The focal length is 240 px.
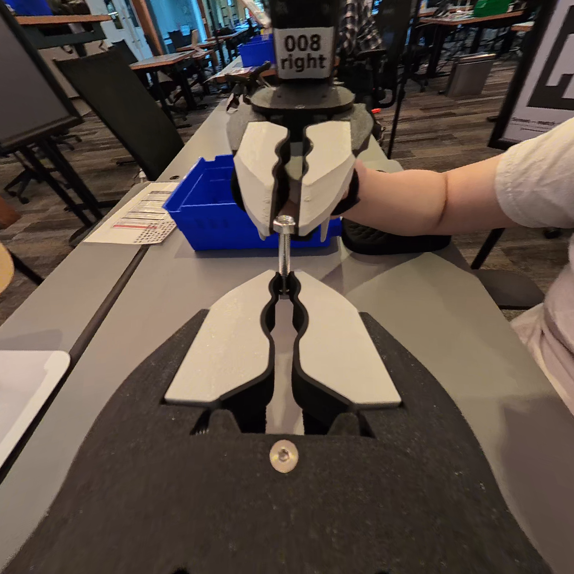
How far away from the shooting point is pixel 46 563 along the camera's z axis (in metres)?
0.037

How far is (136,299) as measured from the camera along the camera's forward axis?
403 millimetres

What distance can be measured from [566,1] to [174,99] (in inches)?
225.55

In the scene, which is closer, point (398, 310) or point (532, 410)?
point (532, 410)

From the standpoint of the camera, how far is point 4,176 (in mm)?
3041

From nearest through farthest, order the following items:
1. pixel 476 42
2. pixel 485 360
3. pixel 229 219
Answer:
pixel 485 360 < pixel 229 219 < pixel 476 42

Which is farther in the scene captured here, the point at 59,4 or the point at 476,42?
the point at 476,42

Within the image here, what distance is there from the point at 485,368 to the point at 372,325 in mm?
281

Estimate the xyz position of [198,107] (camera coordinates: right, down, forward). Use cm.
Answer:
(-164.7, -334.1, 448.9)

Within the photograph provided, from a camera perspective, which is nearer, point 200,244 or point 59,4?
point 200,244

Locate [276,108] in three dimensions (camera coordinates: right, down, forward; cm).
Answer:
(-0.7, -11.7, 15.8)

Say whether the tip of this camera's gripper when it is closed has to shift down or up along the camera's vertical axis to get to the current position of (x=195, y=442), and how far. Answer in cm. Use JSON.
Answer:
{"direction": "down", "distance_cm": 4.1}

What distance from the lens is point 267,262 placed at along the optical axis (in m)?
0.433

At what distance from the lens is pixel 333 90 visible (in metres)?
0.173

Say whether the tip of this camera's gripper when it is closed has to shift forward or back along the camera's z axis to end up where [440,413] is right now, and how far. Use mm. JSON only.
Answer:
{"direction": "back", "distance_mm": 83}

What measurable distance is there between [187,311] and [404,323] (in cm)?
31.6

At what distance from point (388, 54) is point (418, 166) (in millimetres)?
835

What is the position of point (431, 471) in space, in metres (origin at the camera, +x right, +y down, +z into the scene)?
(0.029, 0.037, 0.048)

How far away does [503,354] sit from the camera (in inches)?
11.19

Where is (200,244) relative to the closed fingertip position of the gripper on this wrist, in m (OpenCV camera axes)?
(-0.164, -0.073, 0.313)

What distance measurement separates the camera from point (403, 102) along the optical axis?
10.996 feet

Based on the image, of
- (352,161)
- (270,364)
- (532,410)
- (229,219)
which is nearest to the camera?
(270,364)

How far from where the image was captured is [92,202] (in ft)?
2.646

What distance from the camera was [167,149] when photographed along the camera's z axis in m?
1.169

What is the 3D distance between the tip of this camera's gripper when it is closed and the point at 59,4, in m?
3.217

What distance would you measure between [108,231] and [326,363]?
0.657 m

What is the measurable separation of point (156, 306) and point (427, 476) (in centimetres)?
41.6
